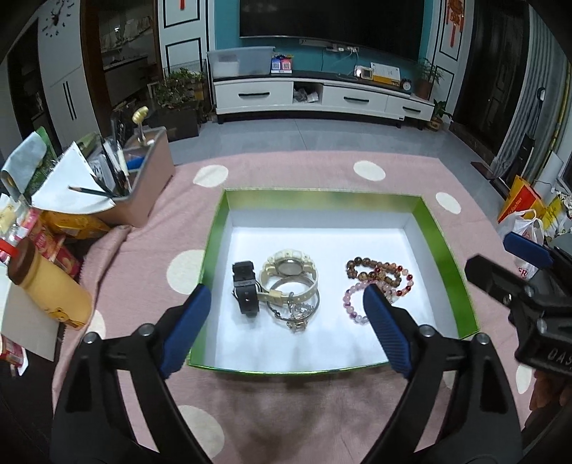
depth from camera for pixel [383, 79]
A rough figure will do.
around 161 cm
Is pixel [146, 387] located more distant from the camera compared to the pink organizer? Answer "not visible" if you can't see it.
no
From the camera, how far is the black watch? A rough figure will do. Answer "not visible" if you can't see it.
around 19 cm
